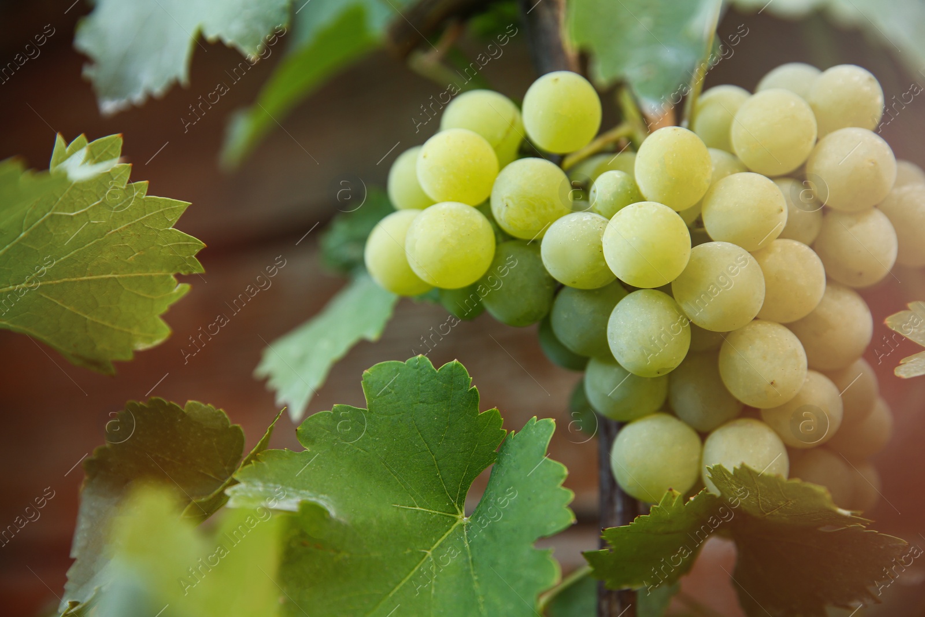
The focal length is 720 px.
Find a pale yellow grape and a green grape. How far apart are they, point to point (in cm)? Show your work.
Pale yellow grape: at (450, 245), depth ~ 14.9 cm
Green grape: at (720, 287), depth ~ 13.4 cm
Gap in the image plane ~ 5.1 cm
Depth gap = 14.9 - 13.4 = 1.5 cm
Distance = sqrt(gap in the image plane**2 + depth gap**2) = sqrt(5.1**2 + 1.5**2) = 5.3 cm
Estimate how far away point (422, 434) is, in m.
0.15
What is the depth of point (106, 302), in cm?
16.6
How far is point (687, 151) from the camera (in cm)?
13.8
